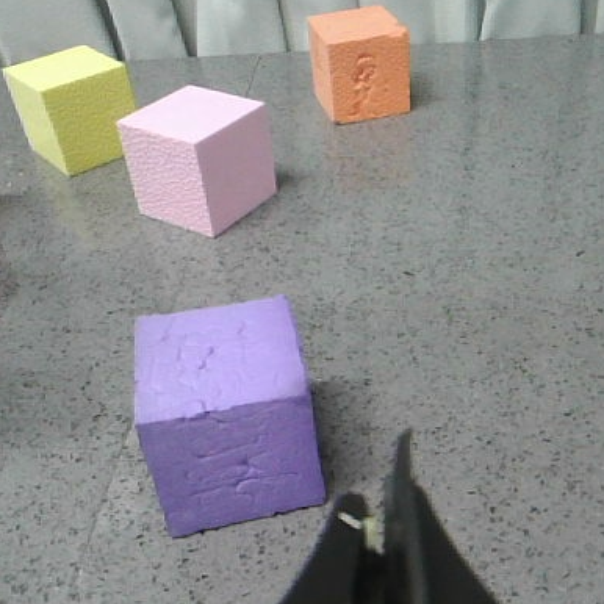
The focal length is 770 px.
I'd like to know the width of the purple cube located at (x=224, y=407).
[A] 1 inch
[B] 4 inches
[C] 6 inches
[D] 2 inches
D

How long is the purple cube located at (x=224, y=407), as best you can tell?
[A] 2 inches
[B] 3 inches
B

